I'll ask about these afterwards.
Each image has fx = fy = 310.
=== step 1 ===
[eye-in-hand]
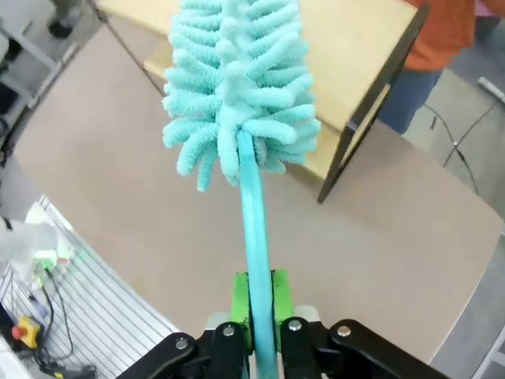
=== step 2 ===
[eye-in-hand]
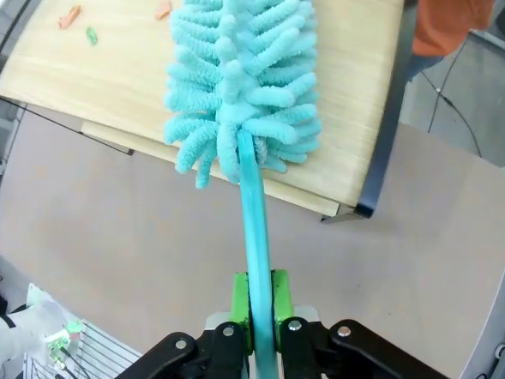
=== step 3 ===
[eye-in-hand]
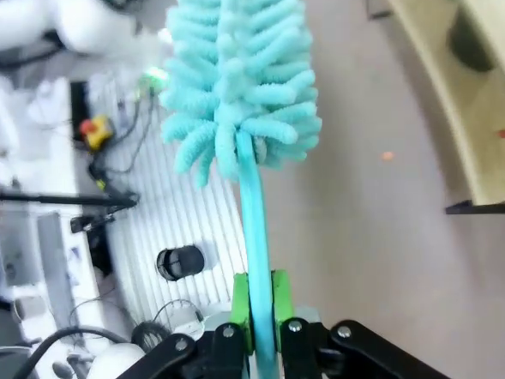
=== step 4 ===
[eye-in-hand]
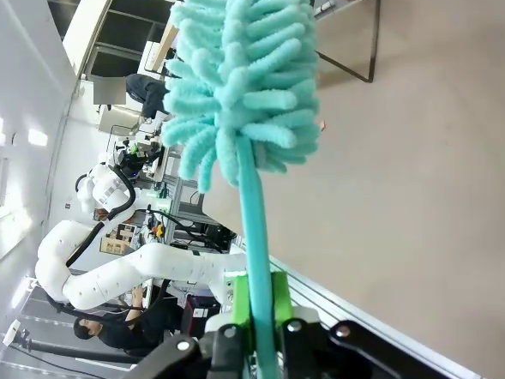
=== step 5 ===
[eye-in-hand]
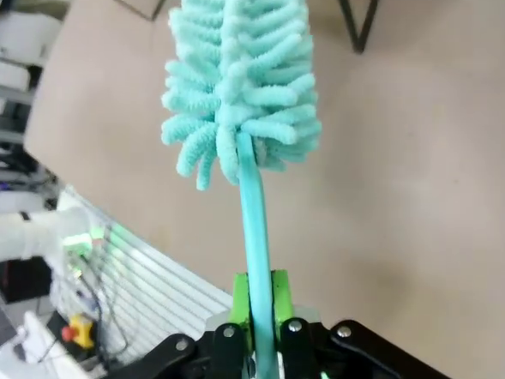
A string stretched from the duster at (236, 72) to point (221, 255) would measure 0.363 meters.
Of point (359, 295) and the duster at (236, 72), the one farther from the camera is point (359, 295).
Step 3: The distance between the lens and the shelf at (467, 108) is 0.326 meters.
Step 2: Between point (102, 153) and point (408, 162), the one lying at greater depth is point (102, 153).
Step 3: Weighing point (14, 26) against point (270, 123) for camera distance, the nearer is point (270, 123).
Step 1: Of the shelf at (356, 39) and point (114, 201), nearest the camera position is the shelf at (356, 39).
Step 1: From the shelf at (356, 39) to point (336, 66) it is 0.043 meters.
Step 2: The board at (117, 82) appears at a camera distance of 0.230 meters.
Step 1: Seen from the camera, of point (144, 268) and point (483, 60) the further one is point (483, 60).
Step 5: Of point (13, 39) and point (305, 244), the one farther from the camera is point (13, 39).
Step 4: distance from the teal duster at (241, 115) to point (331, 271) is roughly 0.453 meters
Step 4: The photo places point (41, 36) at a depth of 2.919 meters.
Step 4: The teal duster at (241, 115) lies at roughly 0.125 meters from the camera.
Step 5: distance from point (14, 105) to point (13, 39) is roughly 0.886 meters
